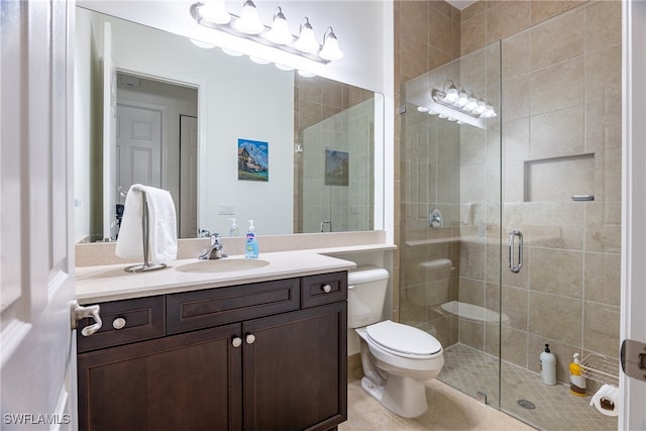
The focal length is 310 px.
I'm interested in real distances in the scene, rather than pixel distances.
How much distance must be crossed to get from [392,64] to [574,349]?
2.27 meters

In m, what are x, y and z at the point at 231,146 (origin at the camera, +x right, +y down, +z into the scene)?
(-0.54, -0.40, 1.82)

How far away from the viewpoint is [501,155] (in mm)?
2205

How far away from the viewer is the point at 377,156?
93.4 inches

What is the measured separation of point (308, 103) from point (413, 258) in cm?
137

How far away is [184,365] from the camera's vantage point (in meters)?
1.13

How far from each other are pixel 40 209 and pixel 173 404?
994mm

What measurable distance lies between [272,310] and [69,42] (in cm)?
106

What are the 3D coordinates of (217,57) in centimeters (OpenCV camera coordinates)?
(-59, -89, 174)

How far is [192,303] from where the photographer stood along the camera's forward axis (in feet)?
3.72

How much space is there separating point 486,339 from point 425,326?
42 cm

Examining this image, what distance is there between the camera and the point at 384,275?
2025 mm

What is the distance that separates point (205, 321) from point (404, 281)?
1585 millimetres

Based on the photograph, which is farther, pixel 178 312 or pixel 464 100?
pixel 464 100

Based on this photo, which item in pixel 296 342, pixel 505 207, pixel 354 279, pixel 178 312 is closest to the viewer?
pixel 178 312

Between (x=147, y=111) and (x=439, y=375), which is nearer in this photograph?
(x=147, y=111)

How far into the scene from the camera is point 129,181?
4.95ft

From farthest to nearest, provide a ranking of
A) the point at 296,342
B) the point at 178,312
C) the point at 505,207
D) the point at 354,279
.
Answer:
the point at 505,207, the point at 354,279, the point at 296,342, the point at 178,312

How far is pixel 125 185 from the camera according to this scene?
4.91 feet

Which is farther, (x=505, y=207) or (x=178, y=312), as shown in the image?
(x=505, y=207)

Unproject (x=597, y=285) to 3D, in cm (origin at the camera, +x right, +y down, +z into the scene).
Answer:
(164, 42, 185)

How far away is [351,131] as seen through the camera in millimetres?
2312

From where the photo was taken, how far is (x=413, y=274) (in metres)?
2.37
